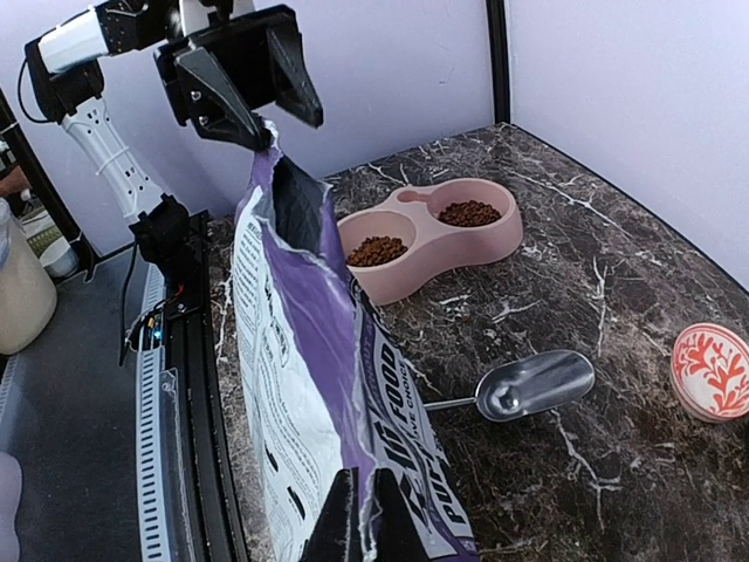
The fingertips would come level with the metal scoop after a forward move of 8.5 inches.
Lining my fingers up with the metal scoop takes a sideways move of 6.4 inches right.
